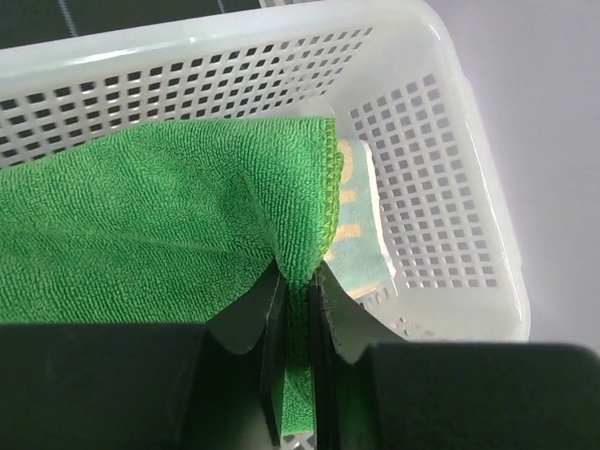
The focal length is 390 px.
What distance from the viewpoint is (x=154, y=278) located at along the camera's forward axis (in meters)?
0.154

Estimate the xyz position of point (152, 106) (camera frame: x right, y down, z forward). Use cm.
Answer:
(-8.2, -6.6, 21.9)

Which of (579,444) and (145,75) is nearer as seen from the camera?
(579,444)

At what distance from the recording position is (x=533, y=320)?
0.301m

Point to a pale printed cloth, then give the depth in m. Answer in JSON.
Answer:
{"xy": [359, 234], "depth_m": 0.309}

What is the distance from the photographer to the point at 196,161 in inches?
5.68

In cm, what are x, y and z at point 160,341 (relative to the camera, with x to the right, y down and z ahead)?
(-1.2, 1.0, 3.4)

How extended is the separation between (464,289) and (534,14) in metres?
0.194

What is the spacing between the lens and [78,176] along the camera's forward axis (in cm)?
14.8

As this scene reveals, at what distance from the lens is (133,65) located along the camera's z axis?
177 mm

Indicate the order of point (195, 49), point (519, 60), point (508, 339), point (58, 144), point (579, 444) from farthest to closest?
point (508, 339)
point (519, 60)
point (58, 144)
point (195, 49)
point (579, 444)

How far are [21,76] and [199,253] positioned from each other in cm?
9.9

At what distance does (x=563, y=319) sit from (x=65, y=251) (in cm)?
31.5

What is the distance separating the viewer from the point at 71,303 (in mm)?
146

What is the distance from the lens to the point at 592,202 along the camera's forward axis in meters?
0.234

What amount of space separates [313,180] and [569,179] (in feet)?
0.646

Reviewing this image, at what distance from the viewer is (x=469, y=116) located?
268 mm

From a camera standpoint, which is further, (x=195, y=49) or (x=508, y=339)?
(x=508, y=339)
